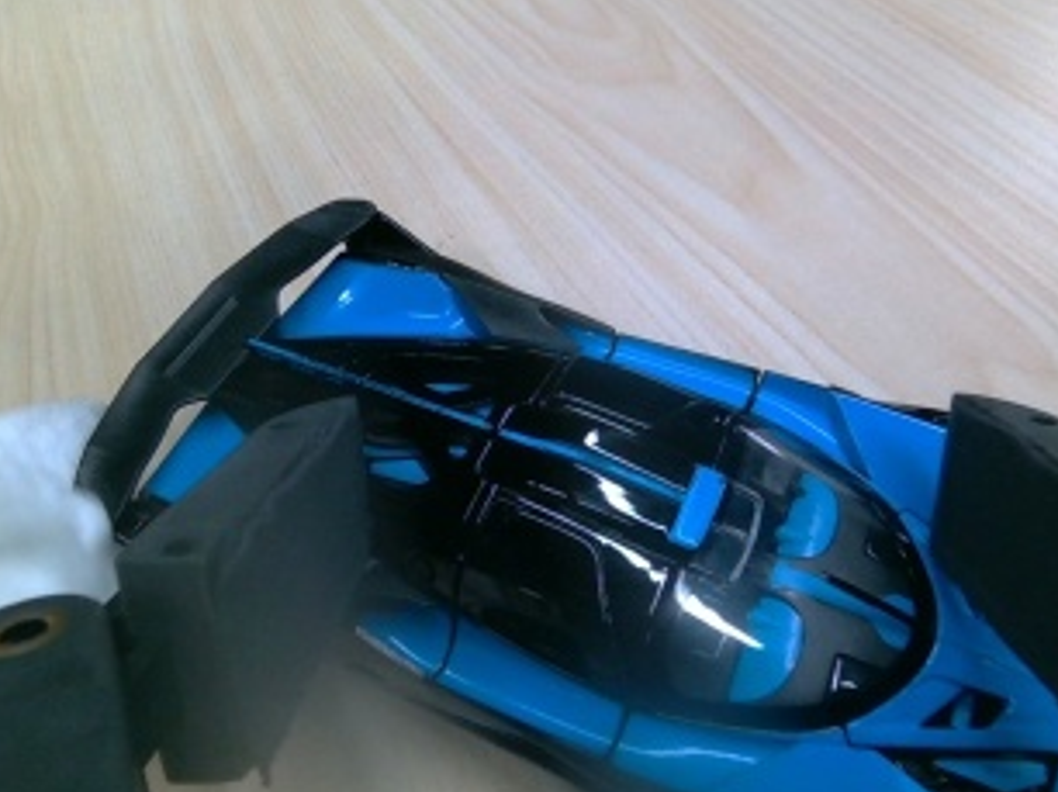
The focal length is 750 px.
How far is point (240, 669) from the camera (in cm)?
6.0
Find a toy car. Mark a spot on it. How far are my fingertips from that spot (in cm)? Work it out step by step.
Where the fingertips would meet: at (646, 440), depth ≈ 11.2 cm
Toy car: at (655, 586), depth ≈ 9.2 cm
Forward = object depth − fingertip depth = 9.2 − 11.2 = -2.0 cm
Right of the fingertips ≈ 0.0 cm
Down from the fingertips ≈ 1.7 cm
Total distance = √(forward² + right² + down²) = √((-2.0)² + 0.0² + 1.7²) = 2.6 cm
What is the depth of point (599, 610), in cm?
9.2
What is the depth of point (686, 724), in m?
0.09
